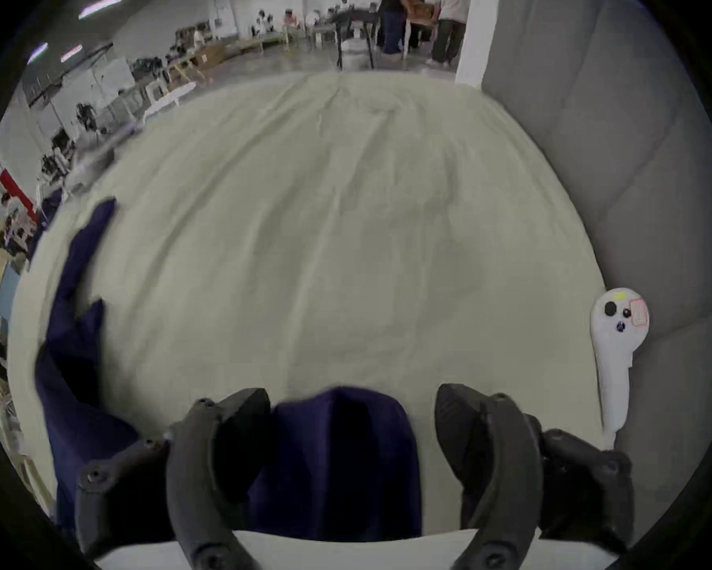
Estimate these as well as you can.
> From this vantage point, how far off is the point at (316,397)?
[A] 11.5 cm
[B] 5.3 cm
[C] 2.4 cm
[A] 11.5 cm
> For this image, determine the depth of the point at (500,347).
[A] 12.4 cm
[B] 6.6 cm
[A] 12.4 cm
> What's the distance between the point at (413,307) and the point at (500,347)?
[A] 31.4 cm
[B] 11.1 cm
[C] 6.6 cm
[D] 18.7 cm
[C] 6.6 cm
